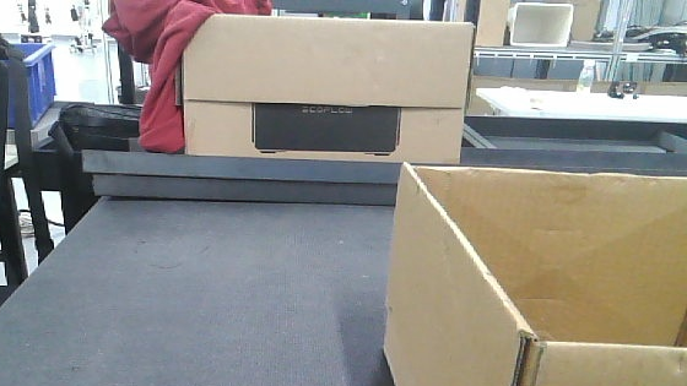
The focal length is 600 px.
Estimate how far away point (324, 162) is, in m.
0.99
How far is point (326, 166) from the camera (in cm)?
99.2
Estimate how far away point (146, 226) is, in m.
0.91
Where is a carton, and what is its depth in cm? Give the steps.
Position in the image: (320, 88)
Edge pixels: (183, 83), (467, 93)
Span in the image = sqrt((467 - 183)**2 + (93 - 83)**2) = 284 px
Physical span ~ 45.2 cm
Distance = focal length * physical span / span in the image = 600 * 45.2 / 284 = 95.5 cm
